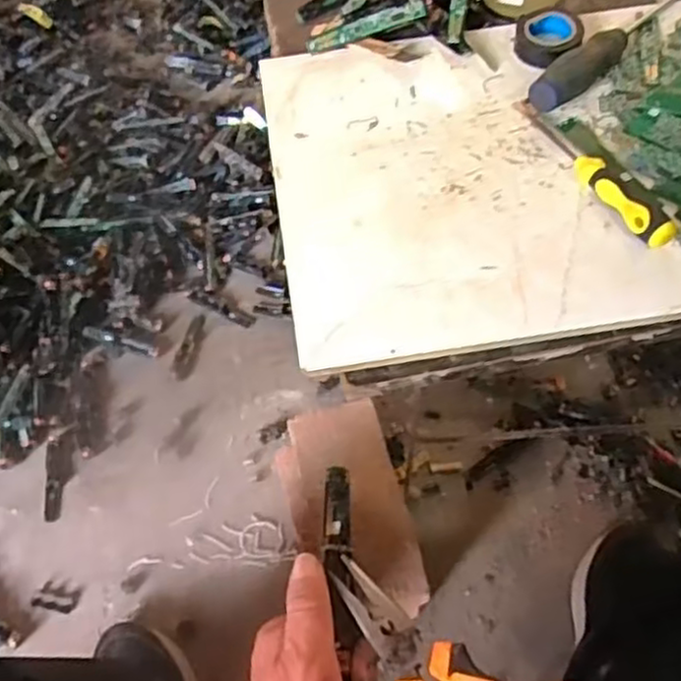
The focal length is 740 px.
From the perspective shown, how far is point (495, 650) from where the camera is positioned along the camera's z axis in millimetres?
767

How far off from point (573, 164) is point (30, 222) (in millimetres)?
755

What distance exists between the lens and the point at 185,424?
0.895 meters

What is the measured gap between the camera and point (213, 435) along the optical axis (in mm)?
892

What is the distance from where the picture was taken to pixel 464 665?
341mm

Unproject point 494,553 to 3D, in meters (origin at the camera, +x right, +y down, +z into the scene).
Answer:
(0.168, 0.233, 0.811)

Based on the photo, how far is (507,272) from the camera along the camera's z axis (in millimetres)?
471

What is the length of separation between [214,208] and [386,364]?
2.110ft

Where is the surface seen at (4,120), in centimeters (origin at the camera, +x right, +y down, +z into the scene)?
(-50.3, -32.9, 111.0)

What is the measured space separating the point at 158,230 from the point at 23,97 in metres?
0.358

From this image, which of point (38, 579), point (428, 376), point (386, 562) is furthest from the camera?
point (38, 579)

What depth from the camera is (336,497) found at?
0.412 meters

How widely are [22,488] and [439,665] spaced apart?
669 mm

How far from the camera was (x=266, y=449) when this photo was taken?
34.61 inches

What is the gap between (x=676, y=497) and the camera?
0.807 metres

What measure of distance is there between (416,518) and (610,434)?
24.6 cm

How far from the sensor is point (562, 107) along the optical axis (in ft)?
1.793

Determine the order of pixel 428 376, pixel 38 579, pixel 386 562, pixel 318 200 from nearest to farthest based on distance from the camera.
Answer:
pixel 428 376
pixel 318 200
pixel 386 562
pixel 38 579

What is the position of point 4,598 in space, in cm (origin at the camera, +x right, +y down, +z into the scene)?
(-36.2, 27.9, 80.4)

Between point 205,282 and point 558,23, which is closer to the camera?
point 558,23

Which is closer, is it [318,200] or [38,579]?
[318,200]

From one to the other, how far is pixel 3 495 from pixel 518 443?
0.603m

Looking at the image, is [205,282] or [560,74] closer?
[560,74]
